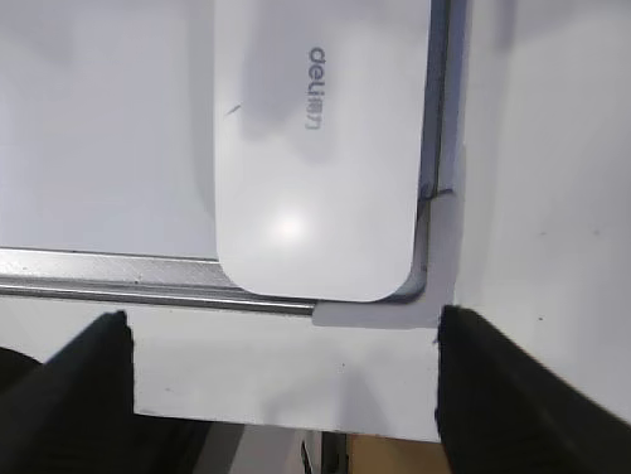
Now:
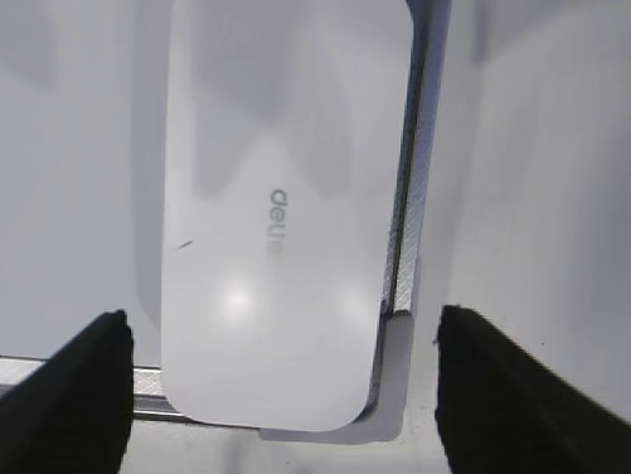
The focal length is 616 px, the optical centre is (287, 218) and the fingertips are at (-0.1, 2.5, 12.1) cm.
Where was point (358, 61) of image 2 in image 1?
out of view
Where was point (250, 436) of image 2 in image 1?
[304, 325]
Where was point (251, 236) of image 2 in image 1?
[292, 95]
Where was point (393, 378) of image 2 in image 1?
[441, 262]
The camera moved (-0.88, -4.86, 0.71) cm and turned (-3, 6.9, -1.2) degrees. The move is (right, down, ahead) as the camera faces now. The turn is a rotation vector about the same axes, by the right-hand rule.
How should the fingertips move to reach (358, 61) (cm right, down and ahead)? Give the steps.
Same point in image 1: out of view, so can't triangulate
Depth ≈ 15.5 cm
Right of the camera = (x - centre x) · depth / focal length = (358 - 287) · 15.5 / 616 = 1.8 cm
Down from the camera = (y - centre y) · depth / focal length = (61 - 218) · 15.5 / 616 = -4.0 cm
Offset = (right, down, depth) - fingertips = (1.8, -4.0, 15.5) - (-0.1, 2.5, 12.1) = (1.9, -6.5, 3.4) cm
Between the fingers? no
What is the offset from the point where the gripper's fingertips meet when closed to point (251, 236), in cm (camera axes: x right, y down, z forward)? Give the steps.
Same point in image 1: (292, 95)
Lens distortion: small
Corrected for the turn = (292, 95) rotated by (3, -6.9, 1.2) degrees = (220, 60)
Parallax in y = 60 - 236 = -176 px
Pixels from centre = 60 - 218 = -158 px
Depth = (focal length · move down - pixels from centre · move ahead) / parallax = (616 · (-4.86) - (-158) · 0.71) / (-176) = (-2993.76 - (-112.18)) / (-176) = -2881.58 / (-176) = 16.4 cm
Right of the camera = (x - centre x) · depth / focal length = (251 - 287) · 16.4 / 616 = -1.0 cm
Down from the camera = (y - centre y) · depth / focal length = (236 - 218) · 16.4 / 616 = 0.5 cm
Offset = (right, down, depth) - fingertips = (-1.0, 0.5, 16.4) - (-0.1, 2.5, 12.1) = (-0.9, -2.0, 4.3) cm
Between the fingers? no
